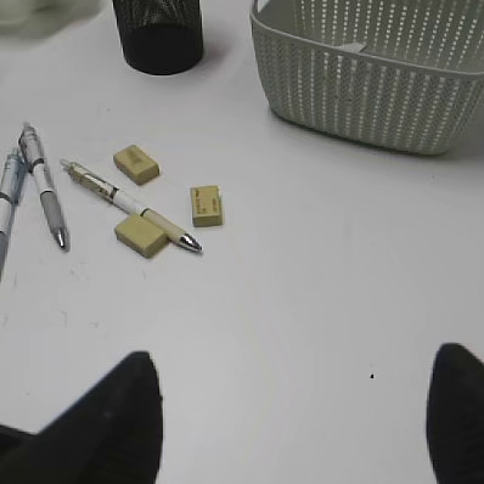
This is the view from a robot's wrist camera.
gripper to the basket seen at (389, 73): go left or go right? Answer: Right
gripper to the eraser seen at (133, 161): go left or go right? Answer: Left
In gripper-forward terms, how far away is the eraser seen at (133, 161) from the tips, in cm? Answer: 37.2 centimetres
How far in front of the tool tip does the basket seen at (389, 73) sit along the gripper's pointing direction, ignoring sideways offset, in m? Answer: 0.360 metres
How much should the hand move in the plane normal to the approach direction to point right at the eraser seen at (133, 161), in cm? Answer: 12.5 centimetres to the left, 4.5 centimetres down
